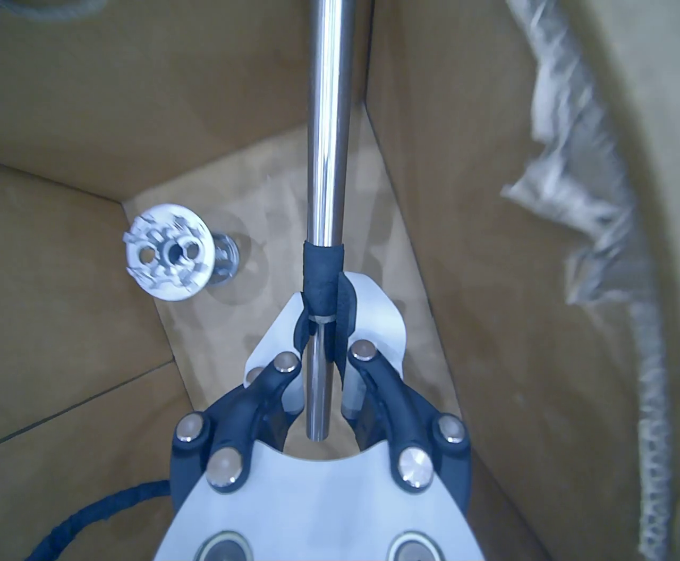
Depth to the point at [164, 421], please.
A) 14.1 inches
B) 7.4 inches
B
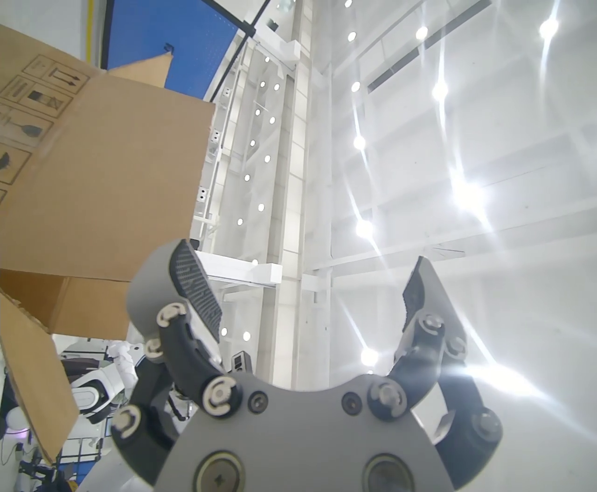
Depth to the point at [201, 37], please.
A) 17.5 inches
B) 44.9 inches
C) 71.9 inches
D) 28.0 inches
C
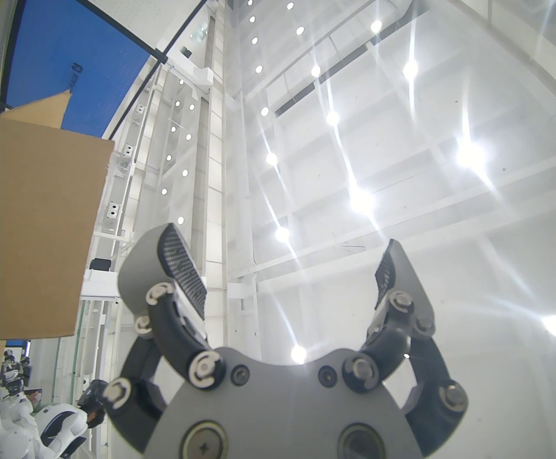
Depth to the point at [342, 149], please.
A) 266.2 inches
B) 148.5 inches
A
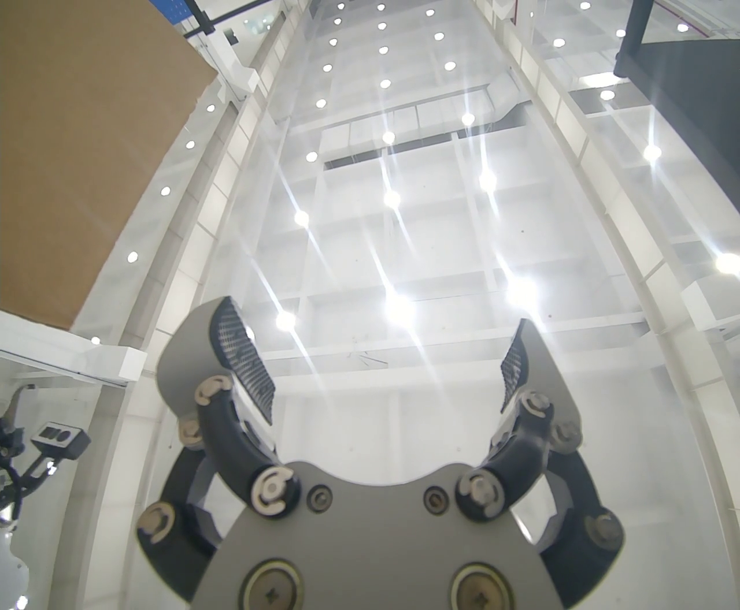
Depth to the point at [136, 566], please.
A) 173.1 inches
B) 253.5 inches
A
